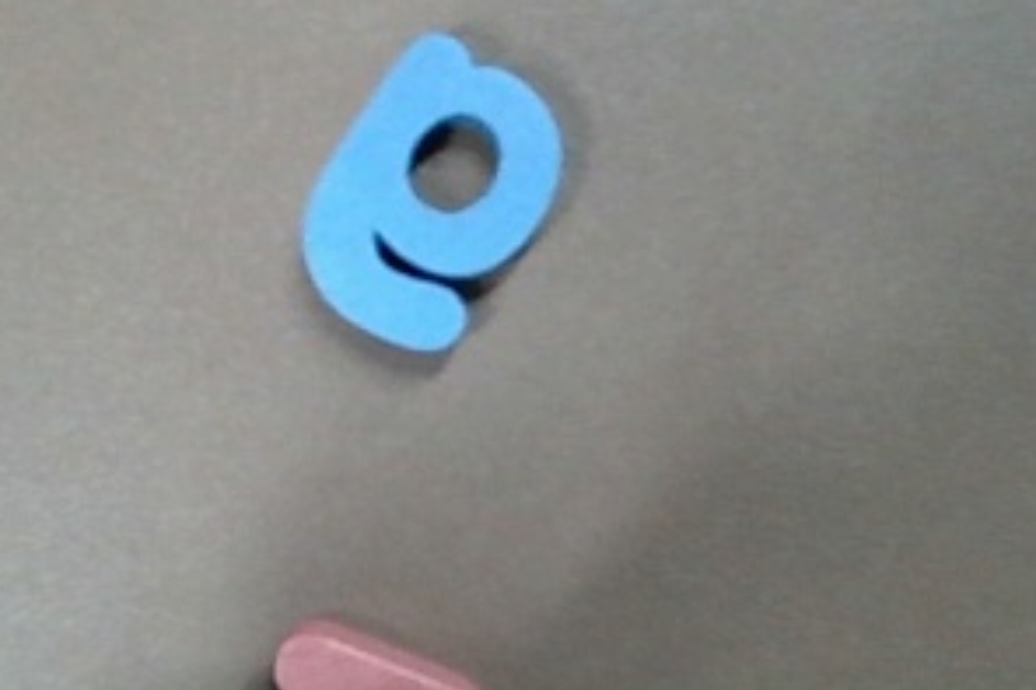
[request] Please work out how wide the blue a-like letter seen at <369, 215> is.
[A] 23 mm [B] 49 mm
[reply] [A]
[request] What's the camera's distance to the blue a-like letter seen at <369, 215>?
[A] 312 mm [B] 152 mm
[reply] [B]
[request] I'd like the real length of the blue a-like letter seen at <369, 215>, please.
[A] 33 mm [B] 22 mm [C] 49 mm [D] 72 mm
[reply] [A]
